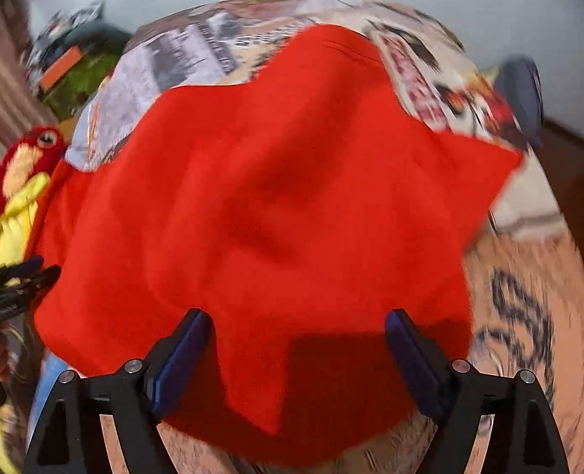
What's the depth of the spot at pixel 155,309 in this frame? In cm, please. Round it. The depth is 12 cm.
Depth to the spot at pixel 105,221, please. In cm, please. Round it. It's roughly 13 cm from the lens.
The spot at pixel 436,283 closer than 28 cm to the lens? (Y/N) Y
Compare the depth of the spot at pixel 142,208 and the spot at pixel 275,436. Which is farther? That would be the spot at pixel 142,208.
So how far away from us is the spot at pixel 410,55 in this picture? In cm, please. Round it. Depth: 26 cm.
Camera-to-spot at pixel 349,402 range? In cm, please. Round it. 10 cm, roughly.
